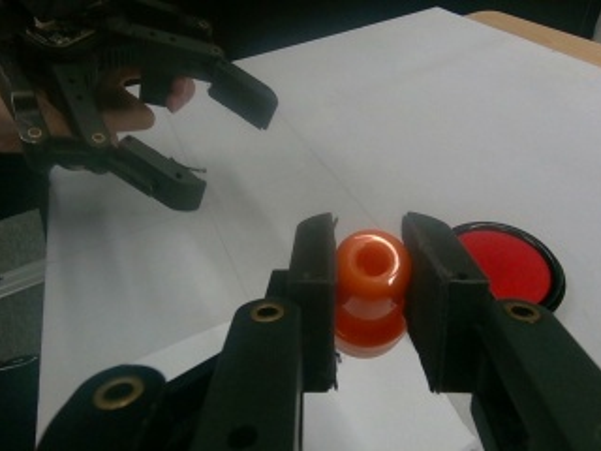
How far does the orange stamp @ <369, 290> lie from the point of view of this shot? Around 9.1 cm.
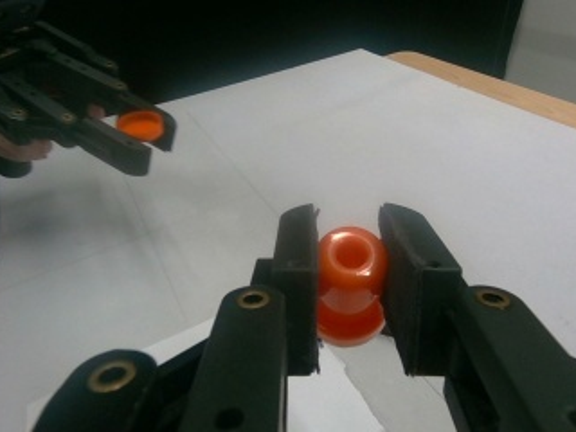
How far does the orange spool @ <351, 281> lie from the point of view of this shot? Around 9.0 cm.
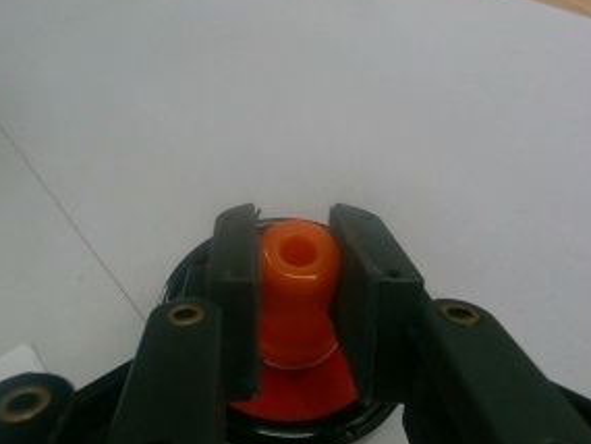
How far does the orange stamp handle @ <295, 283> lie from the point of view of this shot? Around 9.0 cm.
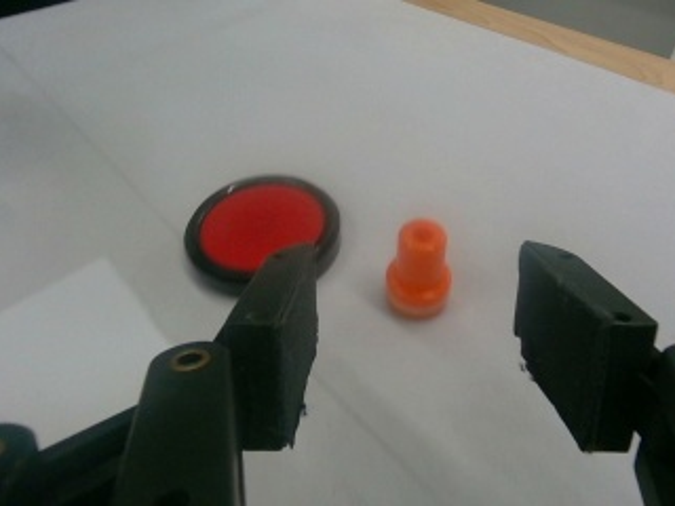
How far does the stamp @ <416, 266> lie from the point of view of this shot? Around 16.8 cm.
